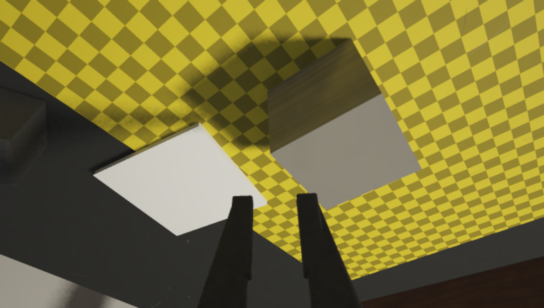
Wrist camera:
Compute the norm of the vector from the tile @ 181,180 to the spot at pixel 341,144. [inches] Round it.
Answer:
~5 inches.
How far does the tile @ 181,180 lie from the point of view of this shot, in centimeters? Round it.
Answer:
~21 centimeters.
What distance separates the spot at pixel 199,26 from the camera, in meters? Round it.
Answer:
~0.14 meters.
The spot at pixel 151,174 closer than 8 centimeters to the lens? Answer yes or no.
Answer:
No.
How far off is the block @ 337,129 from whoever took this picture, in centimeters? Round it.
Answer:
~12 centimeters.
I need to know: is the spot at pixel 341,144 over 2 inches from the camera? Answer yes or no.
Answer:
Yes.
